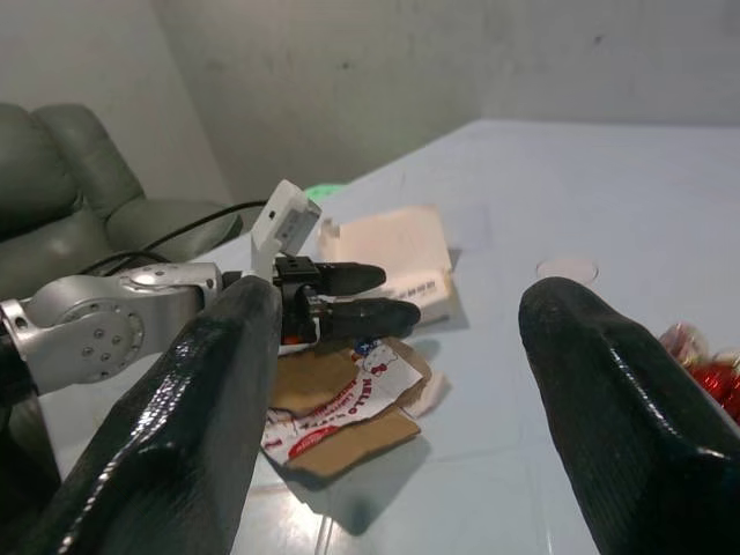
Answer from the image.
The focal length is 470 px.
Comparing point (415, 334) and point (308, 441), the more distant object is point (415, 334).
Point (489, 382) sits 31.6 centimetres from the camera.
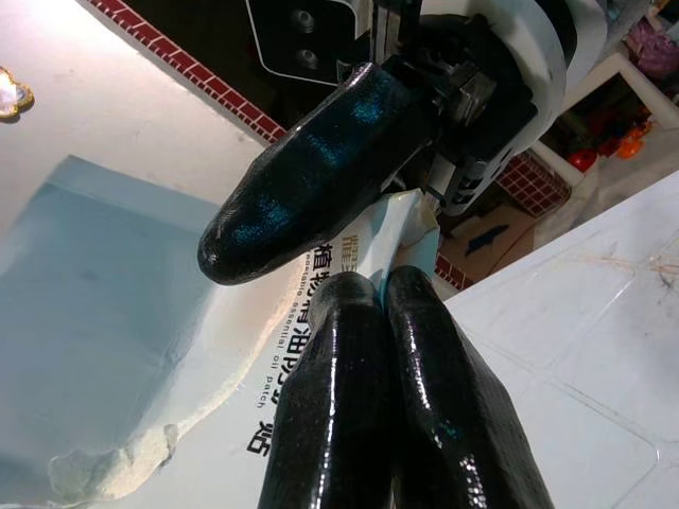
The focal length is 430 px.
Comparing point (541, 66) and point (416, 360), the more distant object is point (541, 66).
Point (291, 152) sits 10.6 centimetres from the camera.
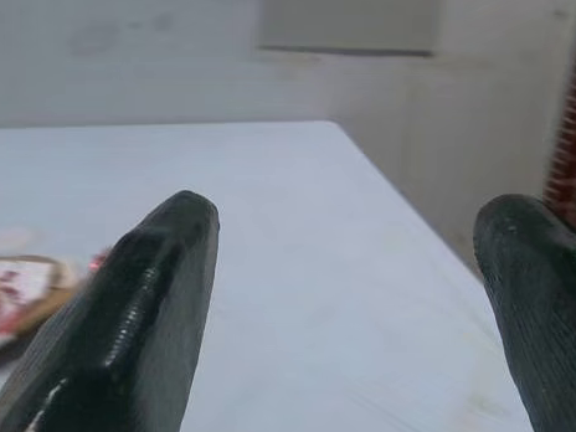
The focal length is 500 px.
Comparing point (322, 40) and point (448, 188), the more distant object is point (448, 188).
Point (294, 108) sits 87.6 centimetres from the camera.
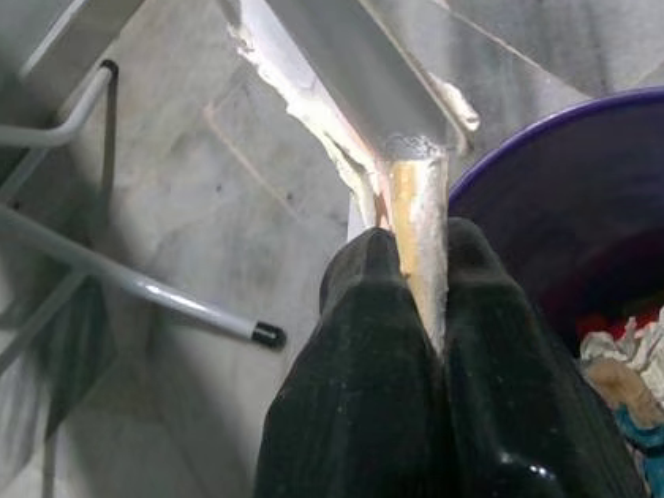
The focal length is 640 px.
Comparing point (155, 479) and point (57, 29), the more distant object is point (57, 29).
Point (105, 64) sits 113.6 centimetres from the camera.
